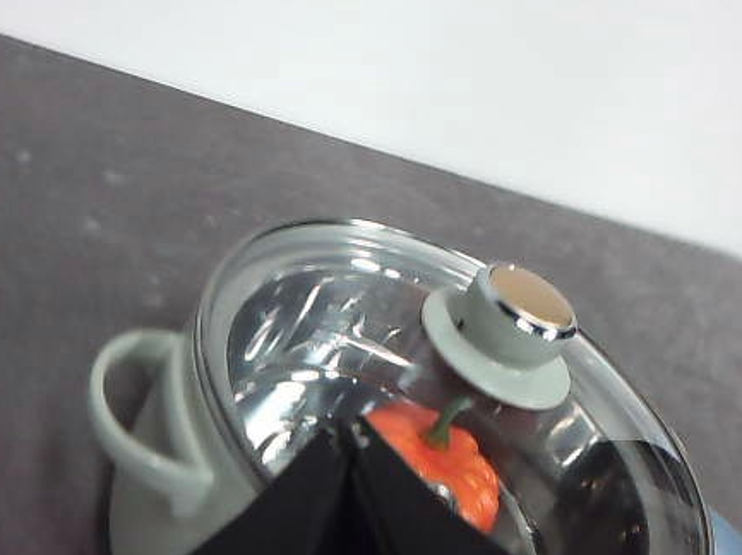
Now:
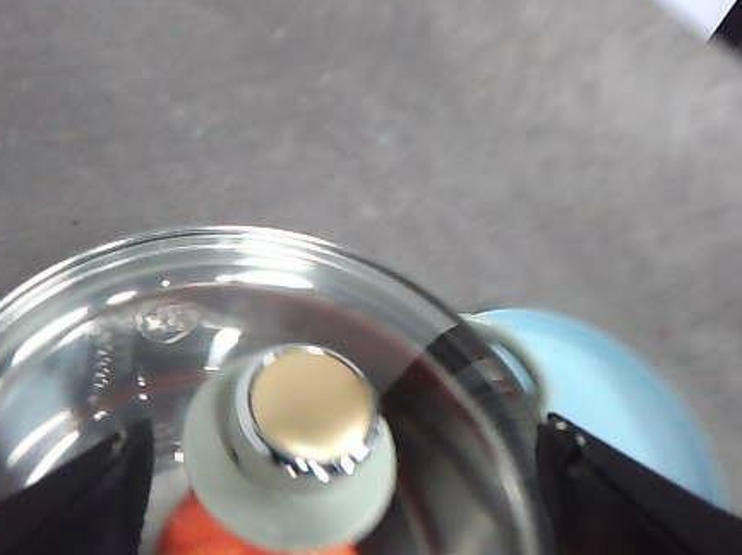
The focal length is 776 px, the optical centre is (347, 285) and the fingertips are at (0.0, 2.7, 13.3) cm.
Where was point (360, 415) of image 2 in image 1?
[559, 319]
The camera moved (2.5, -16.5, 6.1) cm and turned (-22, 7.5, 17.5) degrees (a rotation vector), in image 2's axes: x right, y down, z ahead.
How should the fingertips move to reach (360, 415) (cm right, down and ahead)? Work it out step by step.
Match in image 1: (559, 319)
Lens distortion: small
Corrected for the turn = (559, 319) rotated by (22, -7.5, -17.5) degrees = (418, -37)
Parallax in y = -37 - 415 = -452 px
Pixels from centre = -37 - 285 = -322 px
Depth = (focal length × move down - pixels from centre × move ahead) / parallax = (776 × (-16.5) - (-322) × 6.1) / (-452) = (-12804 - (-1964.2)) / (-452) = -10839.8 / (-452) = 24.0 cm
Right of the camera = (x - centre x) × depth / focal length = (360 - 347) × 24.0 / 776 = 0.4 cm
Down from the camera = (y - centre y) × depth / focal length = (415 - 285) × 24.0 / 776 = 4.0 cm
Offset = (right, down, depth) - fingertips = (0.4, 4.0, 24.0) - (0.0, 2.7, 13.3) = (0.4, 1.3, 10.7) cm
Would the fingertips close on that exact spot? no
